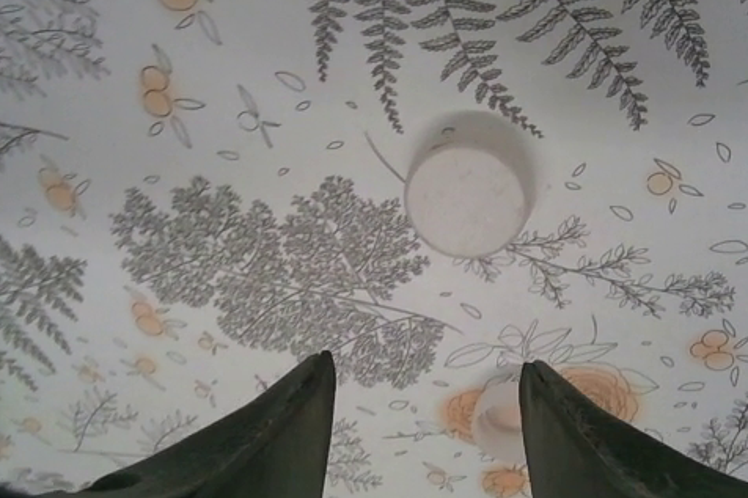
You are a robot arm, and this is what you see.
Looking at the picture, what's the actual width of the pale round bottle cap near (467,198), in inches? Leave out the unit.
1.4
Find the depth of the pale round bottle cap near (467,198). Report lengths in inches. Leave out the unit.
7.5
